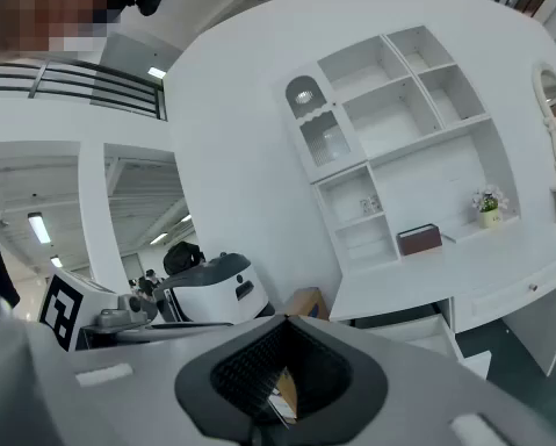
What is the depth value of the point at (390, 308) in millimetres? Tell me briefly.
Maybe 424 mm.
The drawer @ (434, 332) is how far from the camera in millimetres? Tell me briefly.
Roughly 397 mm.
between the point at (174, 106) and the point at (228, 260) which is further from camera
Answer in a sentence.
The point at (174, 106) is further away.
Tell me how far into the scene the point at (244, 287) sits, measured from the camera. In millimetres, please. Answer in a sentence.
It's about 998 mm away.
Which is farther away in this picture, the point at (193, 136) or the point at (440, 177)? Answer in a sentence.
The point at (193, 136) is the farther one.
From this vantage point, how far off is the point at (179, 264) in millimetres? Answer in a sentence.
The point at (179, 264) sits about 1016 mm away.
